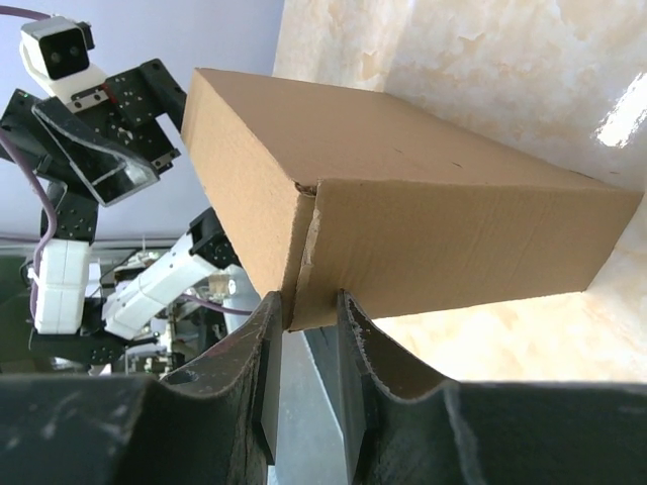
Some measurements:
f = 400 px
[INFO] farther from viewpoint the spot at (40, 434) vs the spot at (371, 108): the spot at (371, 108)
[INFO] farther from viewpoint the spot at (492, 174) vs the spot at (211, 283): the spot at (211, 283)
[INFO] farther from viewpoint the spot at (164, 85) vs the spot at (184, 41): the spot at (184, 41)
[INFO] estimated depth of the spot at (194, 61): 70.6 cm
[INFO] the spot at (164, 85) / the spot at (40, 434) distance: 42.3 cm
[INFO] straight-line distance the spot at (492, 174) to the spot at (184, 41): 67.8 cm
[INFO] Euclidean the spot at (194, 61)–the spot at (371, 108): 55.7 cm
